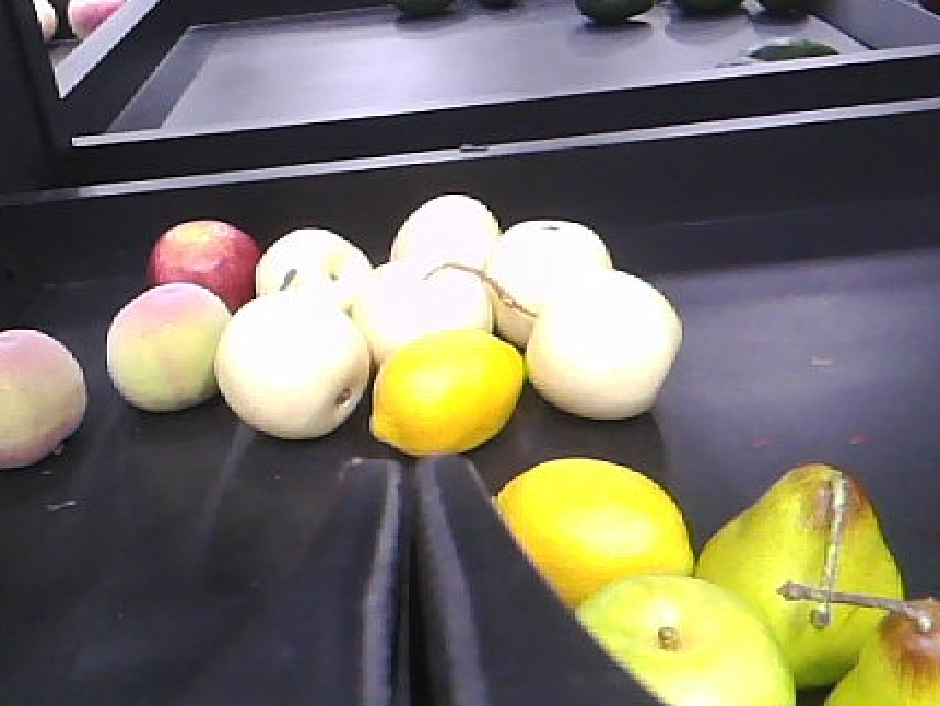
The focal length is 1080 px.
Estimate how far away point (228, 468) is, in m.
0.601
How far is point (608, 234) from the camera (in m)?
0.813
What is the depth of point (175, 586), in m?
0.521
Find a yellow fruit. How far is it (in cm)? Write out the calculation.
Pixel: (444, 392)
Edges: (374, 393), (519, 393)
Apparent size = 519 − 374 = 145 px
Real size ≈ 7.8 cm
Distance from the camera = focal length × real size / apparent size = 1080 × 7.8 / 145 = 58.1 cm
